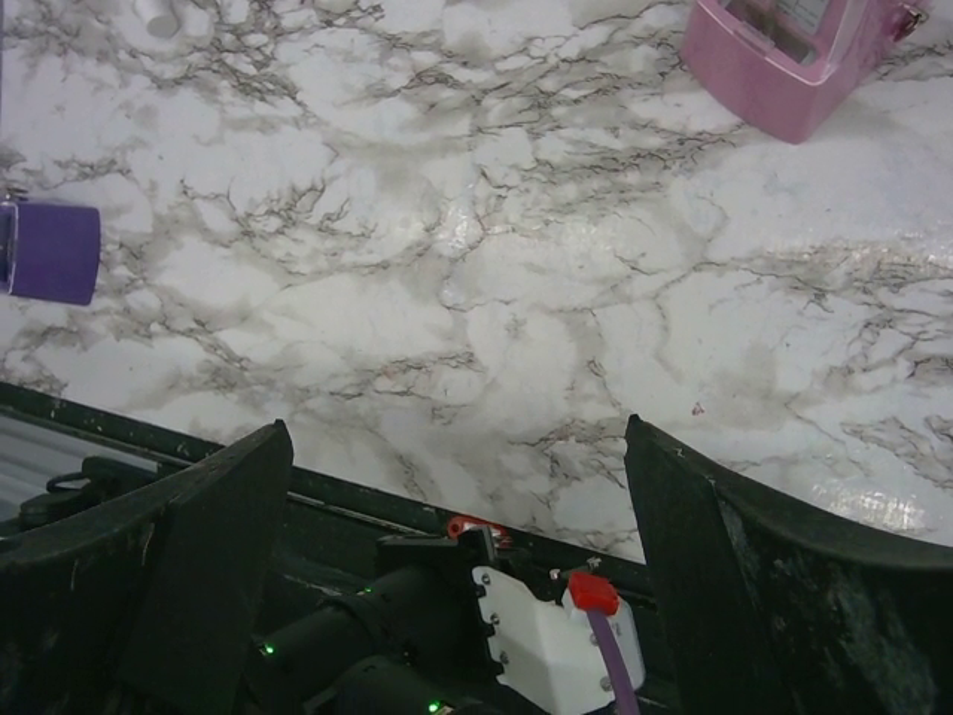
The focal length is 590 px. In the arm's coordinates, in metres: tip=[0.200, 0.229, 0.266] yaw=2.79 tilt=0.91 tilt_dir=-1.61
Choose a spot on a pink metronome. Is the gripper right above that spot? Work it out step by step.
Pink metronome: pixel (779, 60)
Spot straight below the gripper: (612, 380)
Offset right in the picture ≈ 0.091 m
Offset up in the picture ≈ 0.160 m
Picture right, in the arm's axes = (cos(yaw), sin(yaw)) = (cos(2.79), sin(2.79)) = (-0.939, 0.344)
Picture up, in the arm's axes = (-sin(yaw), cos(yaw)) = (-0.344, -0.939)
Move = offset right × picture right + offset up × picture up = 0.091 × (-0.939, 0.344) + 0.160 × (-0.344, -0.939) = (-0.140, -0.119) m
New position = tip + move = (0.200, 0.229) + (-0.140, -0.119) = (0.060, 0.110) m
Distance to move = √((-0.140)² + (-0.119)²) = 0.184 m
Lined up (within 0.02 m)? 0.184 ≥ 0.02, so no
